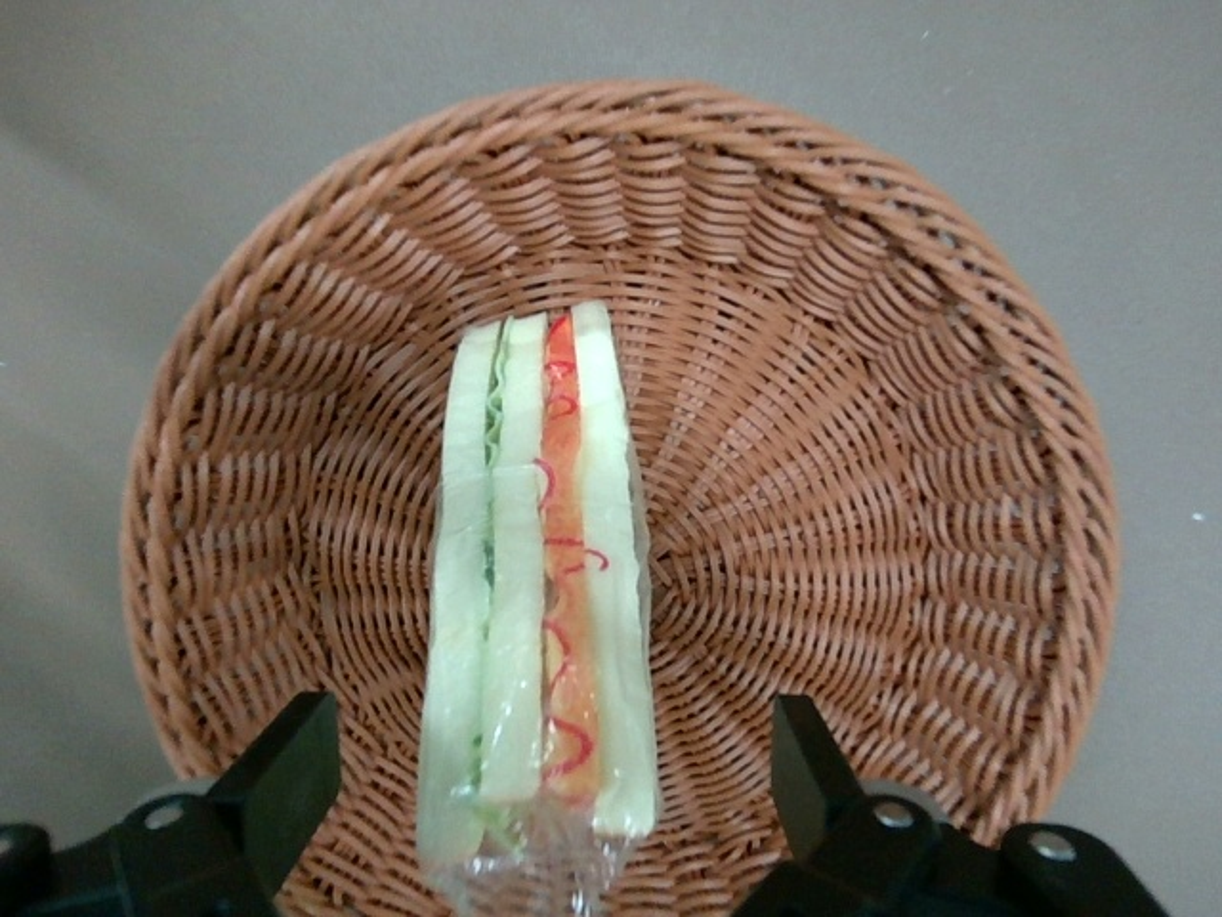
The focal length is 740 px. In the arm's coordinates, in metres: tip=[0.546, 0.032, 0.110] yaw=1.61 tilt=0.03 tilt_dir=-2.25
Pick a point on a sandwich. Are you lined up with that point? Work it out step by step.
Sandwich: at (535, 614)
Where the gripper would land: (561, 705)
Gap right in the image ≈ -0.006 m
Gap up in the image ≈ 0.018 m
Image right, in the arm's axes = (cos(yaw), sin(yaw)) = (cos(1.61), sin(1.61)) = (-0.039, 0.999)
Image up, in the arm's axes = (-sin(yaw), cos(yaw)) = (-0.999, -0.039)
Move = gap right * image right + gap up * image up = -0.006 * (-0.039, 0.999) + 0.018 * (-0.999, -0.039) = (-0.018, -0.007) m
New position = tip + move = (0.546, 0.032) + (-0.018, -0.007) = (0.528, 0.025) m
Distance to move = sqrt((-0.018)^2 + (-0.007)^2) = 0.019 m
Lined up (within 0.02 m)? 0.019 < 0.02, so yes
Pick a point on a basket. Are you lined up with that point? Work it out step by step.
Basket: at (919, 440)
Where the gripper would land: (561, 705)
Gap right in the image ≈ 0.112 m
Gap up in the image ≈ 0.049 m
Image right, in the arm's axes = (cos(yaw), sin(yaw)) = (cos(1.61), sin(1.61)) = (-0.039, 0.999)
Image up, in the arm's axes = (-sin(yaw), cos(yaw)) = (-0.999, -0.039)
Move = gap right * image right + gap up * image up = 0.112 * (-0.039, 0.999) + 0.049 * (-0.999, -0.039) = (-0.053, 0.110) m
New position = tip + move = (0.546, 0.032) + (-0.053, 0.110) = (0.493, 0.142) m
Distance to move = sqrt((-0.053)^2 + 0.110^2) = 0.122 m
Lined up (within 0.02 m)? 0.122 >= 0.02, so no
